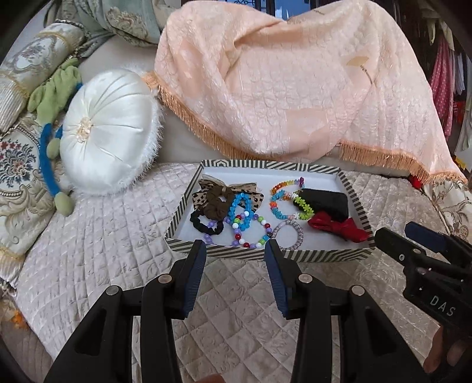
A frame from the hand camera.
Compared with the peach fringed throw, does the brown scrunchie have more room between it and the photo's top edge?
=> Yes
If each object's y is its pixel distance from the top edge of the image, which is farther from zero, the red bow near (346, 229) or the peach fringed throw?
=> The red bow
From the camera's view, would pushing the peach fringed throw on its left side make it slide toward the black pouch?
=> Yes
If the black pouch is nudged a bit to the right in the camera view, does the horizontal gap between it and the brown scrunchie shrink?
=> No
If air were blown at the red bow from the outside inward toward the photo's middle, which way would the red bow be pushed, right or left?
=> Left
Suppose the red bow and the peach fringed throw swapped positions. From the camera's view, which side of the red bow would the peach fringed throw sit on, left or right?
=> Right
